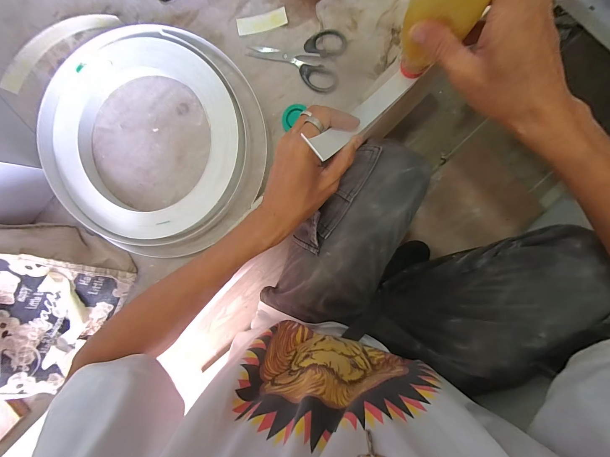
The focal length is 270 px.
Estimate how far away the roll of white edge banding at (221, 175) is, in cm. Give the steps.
Edges: (154, 24), (154, 258)
True size parallel to the image plane ~ 31.7 cm
Size in the image = 258 - 24 = 234 px
Depth = focal length * true size / size in the image = 270 * 31.7 / 234 = 36.6 cm
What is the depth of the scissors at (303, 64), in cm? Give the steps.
Edges: (248, 49), (345, 49)
True size parallel to the image plane ~ 12.9 cm
Size in the image = 345 - 248 = 97 px
Depth = focal length * true size / size in the image = 270 * 12.9 / 97 = 35.9 cm
